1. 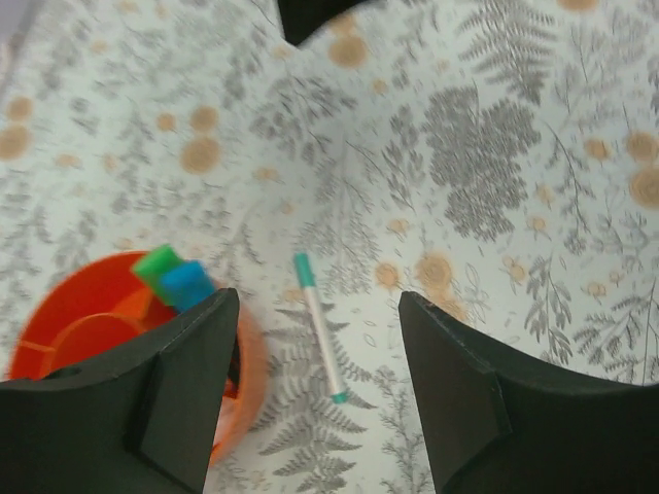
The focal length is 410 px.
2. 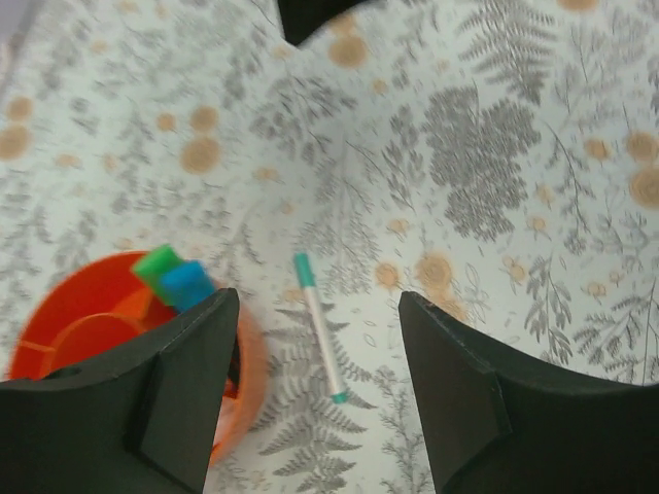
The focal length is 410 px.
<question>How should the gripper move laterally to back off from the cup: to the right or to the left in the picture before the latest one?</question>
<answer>right</answer>
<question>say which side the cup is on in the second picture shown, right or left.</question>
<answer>left</answer>
